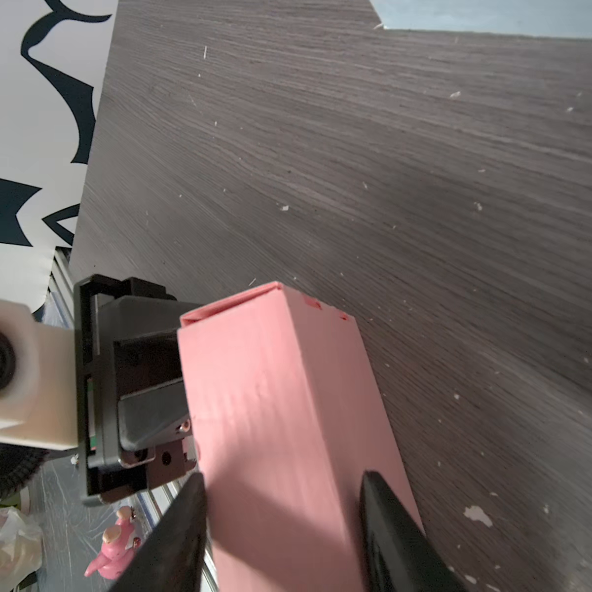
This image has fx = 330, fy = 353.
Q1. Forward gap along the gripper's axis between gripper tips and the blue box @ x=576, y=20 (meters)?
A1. 0.092 m

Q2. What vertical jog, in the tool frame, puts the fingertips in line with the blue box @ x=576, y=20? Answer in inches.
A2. up: 4.7 in

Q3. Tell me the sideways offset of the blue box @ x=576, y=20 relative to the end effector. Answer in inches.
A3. right: 4.4 in

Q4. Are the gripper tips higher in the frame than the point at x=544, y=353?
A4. no

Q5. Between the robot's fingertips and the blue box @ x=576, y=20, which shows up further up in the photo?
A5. the blue box @ x=576, y=20

